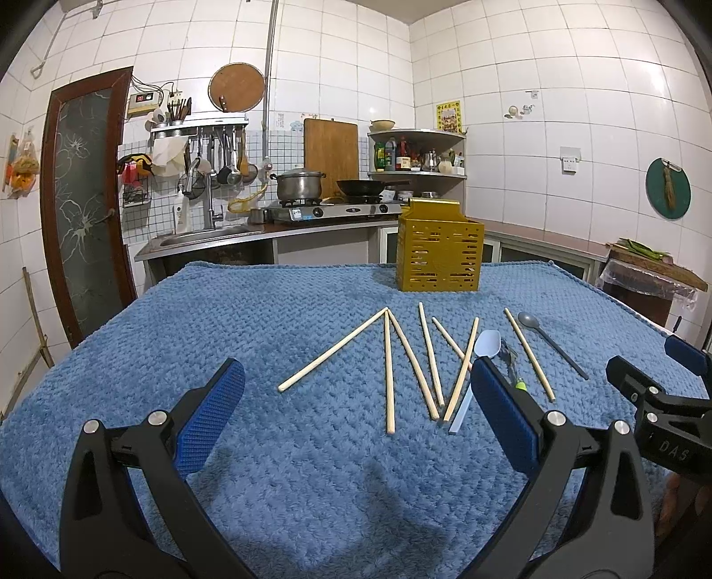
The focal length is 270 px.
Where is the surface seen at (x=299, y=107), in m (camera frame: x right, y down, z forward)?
(-0.378, -1.184, 1.546)

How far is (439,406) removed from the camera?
8.63 inches

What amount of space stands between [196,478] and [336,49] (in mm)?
2370

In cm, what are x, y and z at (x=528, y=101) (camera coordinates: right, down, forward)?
(115.5, -121.8, 125.9)

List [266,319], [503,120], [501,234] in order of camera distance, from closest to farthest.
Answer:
[266,319] < [501,234] < [503,120]

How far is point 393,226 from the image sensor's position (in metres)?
1.511

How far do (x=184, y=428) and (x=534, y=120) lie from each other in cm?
205.8

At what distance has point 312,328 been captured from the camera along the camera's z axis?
357mm

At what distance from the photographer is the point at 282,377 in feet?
0.848

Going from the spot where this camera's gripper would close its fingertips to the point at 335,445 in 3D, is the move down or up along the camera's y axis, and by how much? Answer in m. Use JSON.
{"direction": "down", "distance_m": 0.087}

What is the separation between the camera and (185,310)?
38.7 cm

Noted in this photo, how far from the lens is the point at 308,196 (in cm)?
137.5

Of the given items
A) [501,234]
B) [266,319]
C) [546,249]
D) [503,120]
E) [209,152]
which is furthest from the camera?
[503,120]

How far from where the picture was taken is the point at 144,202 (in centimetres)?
106.5

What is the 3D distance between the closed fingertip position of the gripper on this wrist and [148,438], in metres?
0.098

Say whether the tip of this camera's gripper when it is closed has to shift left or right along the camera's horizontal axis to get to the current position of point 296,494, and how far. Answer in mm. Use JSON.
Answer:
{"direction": "left", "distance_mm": 39}

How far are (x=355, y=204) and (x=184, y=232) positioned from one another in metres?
0.977

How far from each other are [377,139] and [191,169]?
1.393 meters

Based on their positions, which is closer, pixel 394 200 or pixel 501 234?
pixel 501 234

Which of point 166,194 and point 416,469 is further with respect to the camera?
point 166,194

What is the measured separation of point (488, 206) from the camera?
1.776 metres

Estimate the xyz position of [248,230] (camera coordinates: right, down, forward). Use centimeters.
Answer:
(-52.6, -26.4, 126.5)

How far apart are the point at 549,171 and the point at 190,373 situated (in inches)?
76.69

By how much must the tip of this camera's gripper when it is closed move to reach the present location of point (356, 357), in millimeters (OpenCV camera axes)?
(1, 46, 167)

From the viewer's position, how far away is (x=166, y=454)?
47 mm

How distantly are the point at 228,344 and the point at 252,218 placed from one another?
139.7 cm

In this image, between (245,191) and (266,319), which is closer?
(266,319)
